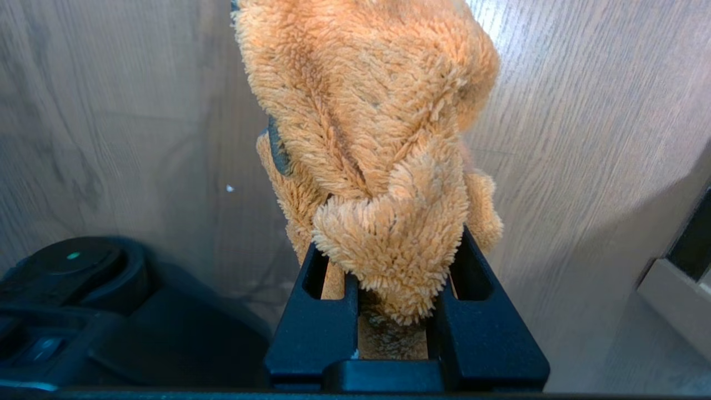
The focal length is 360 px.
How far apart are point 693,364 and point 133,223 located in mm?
798

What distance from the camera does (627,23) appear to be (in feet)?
1.098

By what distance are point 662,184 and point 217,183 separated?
0.506 m

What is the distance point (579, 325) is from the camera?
1.593ft

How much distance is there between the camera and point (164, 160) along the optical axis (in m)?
0.398

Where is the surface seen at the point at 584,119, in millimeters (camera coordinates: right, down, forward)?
(237, -85, 371)

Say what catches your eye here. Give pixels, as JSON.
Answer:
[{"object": "cloth", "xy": [366, 139]}]

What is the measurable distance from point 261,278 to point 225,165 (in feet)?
0.507

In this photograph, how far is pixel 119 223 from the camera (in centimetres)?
44.0

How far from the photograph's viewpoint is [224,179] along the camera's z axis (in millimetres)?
404

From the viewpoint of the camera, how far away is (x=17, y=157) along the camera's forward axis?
15.97 inches

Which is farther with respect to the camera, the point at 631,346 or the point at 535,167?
the point at 631,346

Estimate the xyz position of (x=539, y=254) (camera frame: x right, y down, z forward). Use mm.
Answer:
(222, 65, 434)

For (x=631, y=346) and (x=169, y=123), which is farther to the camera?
(x=631, y=346)

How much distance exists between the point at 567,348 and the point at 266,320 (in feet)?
1.396

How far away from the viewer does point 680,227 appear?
1.389 ft

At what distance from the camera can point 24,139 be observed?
0.398 metres
